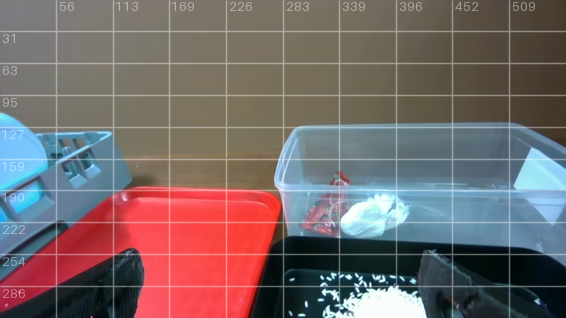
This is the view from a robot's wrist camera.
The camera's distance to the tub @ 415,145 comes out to 0.422 m.
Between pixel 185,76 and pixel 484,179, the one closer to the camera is pixel 484,179.
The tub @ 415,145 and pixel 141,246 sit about 0.412 m from each other.
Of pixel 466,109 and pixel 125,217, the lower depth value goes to pixel 125,217.
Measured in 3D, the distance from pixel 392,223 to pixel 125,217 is 0.389 m.
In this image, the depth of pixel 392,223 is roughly 0.297 m.
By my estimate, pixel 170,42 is 0.562 m from the camera.
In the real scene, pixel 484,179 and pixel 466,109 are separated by 0.197 m, point to point.
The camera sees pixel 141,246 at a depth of 0.383 m.
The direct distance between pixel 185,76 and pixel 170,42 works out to 0.068 m.
